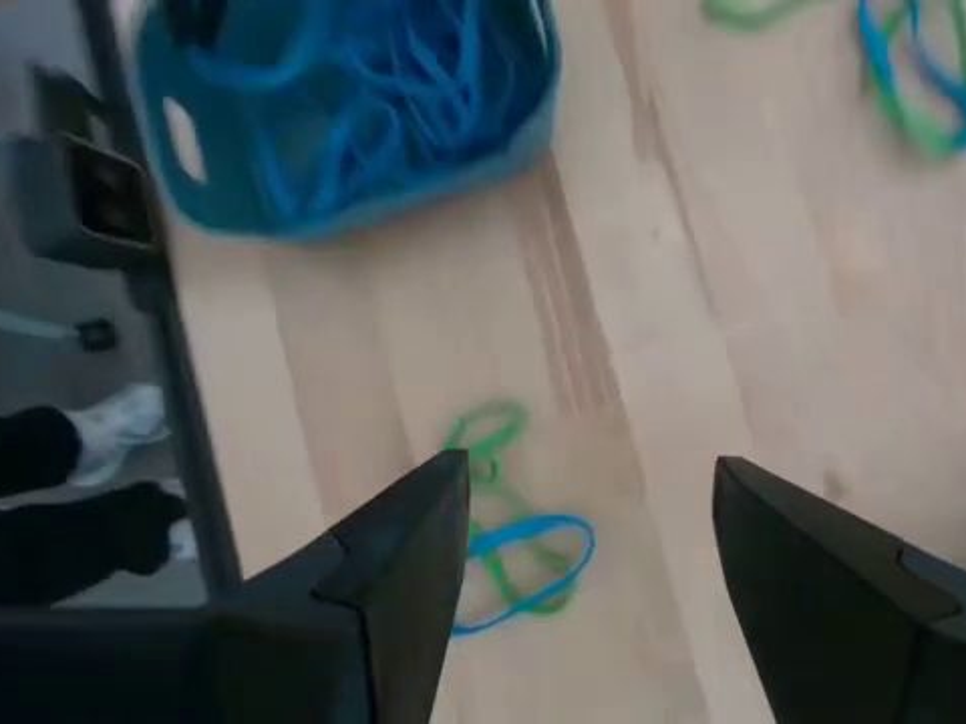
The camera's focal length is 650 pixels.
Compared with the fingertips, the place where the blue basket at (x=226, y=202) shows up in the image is higher.
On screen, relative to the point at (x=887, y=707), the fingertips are higher.
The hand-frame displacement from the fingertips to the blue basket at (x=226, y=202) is 13 centimetres left, 3 centimetres up and 17 centimetres forward.
